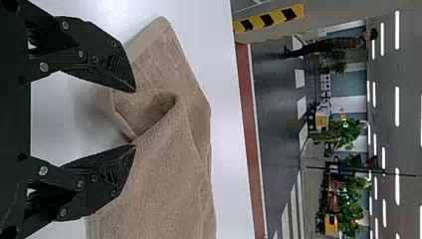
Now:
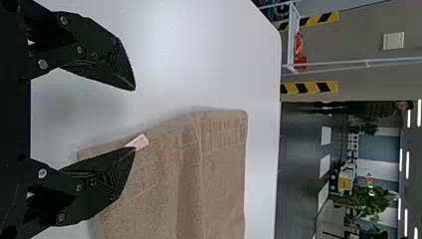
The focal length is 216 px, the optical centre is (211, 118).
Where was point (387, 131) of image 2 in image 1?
[355, 67]
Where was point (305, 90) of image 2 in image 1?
[270, 21]
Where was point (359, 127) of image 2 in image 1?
[330, 67]
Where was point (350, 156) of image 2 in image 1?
[324, 96]
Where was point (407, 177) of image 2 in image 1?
[374, 106]
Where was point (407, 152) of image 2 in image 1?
[373, 83]
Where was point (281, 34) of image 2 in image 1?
out of view
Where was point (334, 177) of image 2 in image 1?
[312, 117]
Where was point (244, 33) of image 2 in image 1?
out of view
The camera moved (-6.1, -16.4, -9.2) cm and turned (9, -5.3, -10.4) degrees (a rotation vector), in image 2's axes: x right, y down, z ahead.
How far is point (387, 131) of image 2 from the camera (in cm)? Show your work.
Same point in image 1: (355, 67)
Lens distortion: small
Without the rotation = (355, 67) rotated by (-9, 5.3, 10.4) degrees = (387, 129)
Disparity in y = 129 - 131 = -2 px, too small to triangulate
Depth ≈ 1194.5 cm
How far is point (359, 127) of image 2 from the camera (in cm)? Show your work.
Same point in image 1: (330, 67)
Lens distortion: small
Without the rotation = (330, 67) rotated by (-9, 5.3, 10.4) degrees = (360, 125)
Disparity in y = 125 - 127 = -2 px, too small to triangulate
Depth ≈ 1246.0 cm
